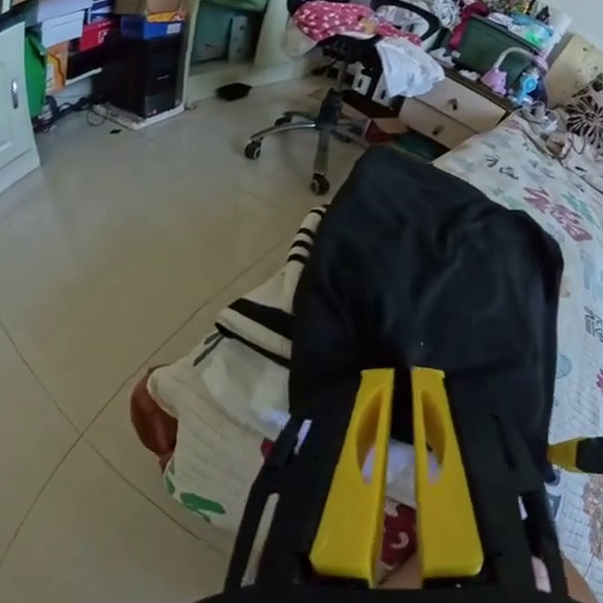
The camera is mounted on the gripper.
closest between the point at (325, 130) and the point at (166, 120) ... The point at (325, 130).
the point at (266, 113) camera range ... 1.74 m.
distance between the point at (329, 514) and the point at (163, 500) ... 0.73 m.
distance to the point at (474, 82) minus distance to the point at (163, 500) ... 0.80 m.
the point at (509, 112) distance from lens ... 1.32 m.
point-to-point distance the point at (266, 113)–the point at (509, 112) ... 1.27 m.
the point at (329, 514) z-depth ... 0.06 m.
